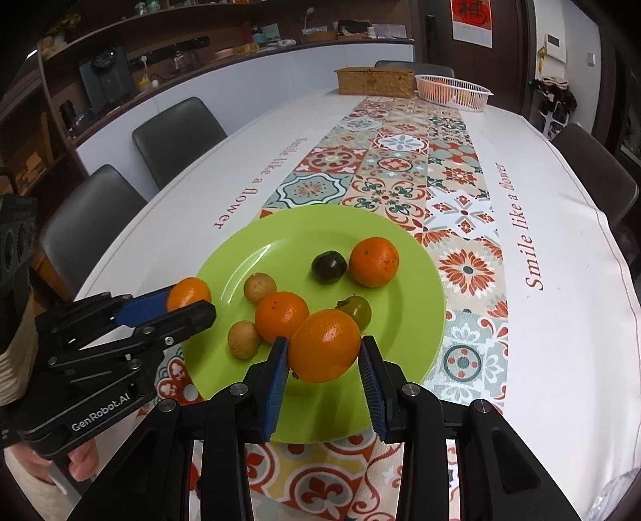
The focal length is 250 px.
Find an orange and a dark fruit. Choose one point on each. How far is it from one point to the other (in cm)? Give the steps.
Orange: pixel (325, 344), depth ≈ 10.8 cm
Dark fruit: pixel (330, 265), depth ≈ 19.9 cm
Gap across the image ≈ 4.0 cm
Depth gap = 19.9 - 10.8 = 9.1 cm
Straight-line distance = sqrt(gap across the image^2 + depth gap^2) = sqrt(4.0^2 + 9.1^2) = 9.9 cm
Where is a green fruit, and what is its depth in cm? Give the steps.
Position in the image: (355, 304)
Edge pixels: (345, 299), (370, 321)
Apparent span = sqrt((370 - 345)^2 + (321 - 299)^2) = 33 px
Actual span ≈ 2.3 cm
Depth = focal length * actual span / apparent span = 250 * 2.3 / 33 = 17.4 cm
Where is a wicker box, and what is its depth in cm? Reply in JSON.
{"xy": [355, 80], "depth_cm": 62.6}
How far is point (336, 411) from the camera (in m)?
0.14
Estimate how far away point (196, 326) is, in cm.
12.8
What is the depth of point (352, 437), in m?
0.14
